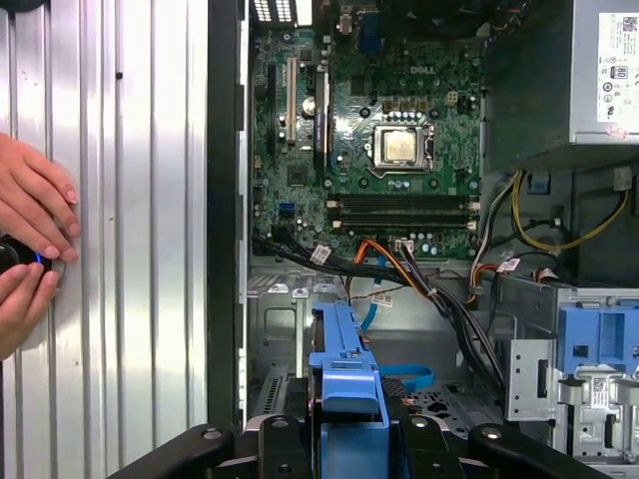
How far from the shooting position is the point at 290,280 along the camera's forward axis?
35.6 centimetres

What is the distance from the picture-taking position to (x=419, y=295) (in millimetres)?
451

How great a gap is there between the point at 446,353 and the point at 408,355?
0.144 feet

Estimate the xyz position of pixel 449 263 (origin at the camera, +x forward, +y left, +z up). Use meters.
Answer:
(0.439, -0.146, -0.021)

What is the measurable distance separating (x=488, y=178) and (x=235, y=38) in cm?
30.8

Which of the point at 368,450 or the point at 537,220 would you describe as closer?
the point at 368,450

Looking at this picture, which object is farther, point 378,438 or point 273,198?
point 273,198

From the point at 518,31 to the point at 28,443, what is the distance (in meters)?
0.677

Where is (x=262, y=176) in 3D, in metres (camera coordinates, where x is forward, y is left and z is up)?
(0.427, 0.060, 0.075)

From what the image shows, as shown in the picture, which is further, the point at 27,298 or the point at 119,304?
the point at 119,304

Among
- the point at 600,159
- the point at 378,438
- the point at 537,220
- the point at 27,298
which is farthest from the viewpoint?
the point at 537,220

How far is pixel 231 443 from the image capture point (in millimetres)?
109

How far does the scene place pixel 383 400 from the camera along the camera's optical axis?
0.132 metres

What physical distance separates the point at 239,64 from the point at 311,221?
0.191 metres

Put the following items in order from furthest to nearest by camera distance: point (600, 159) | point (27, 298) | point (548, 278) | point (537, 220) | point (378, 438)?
point (537, 220) > point (27, 298) > point (548, 278) > point (600, 159) > point (378, 438)

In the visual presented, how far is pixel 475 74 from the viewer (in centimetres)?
42.5

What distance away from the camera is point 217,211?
10.67 inches

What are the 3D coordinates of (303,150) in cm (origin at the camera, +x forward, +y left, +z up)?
(42.5, 1.6, 10.2)

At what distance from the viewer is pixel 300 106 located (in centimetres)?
42.1

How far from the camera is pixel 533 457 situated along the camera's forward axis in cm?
10.1

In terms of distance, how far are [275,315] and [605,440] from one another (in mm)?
312

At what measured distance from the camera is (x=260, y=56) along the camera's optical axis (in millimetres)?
424

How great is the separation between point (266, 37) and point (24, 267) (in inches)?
13.66
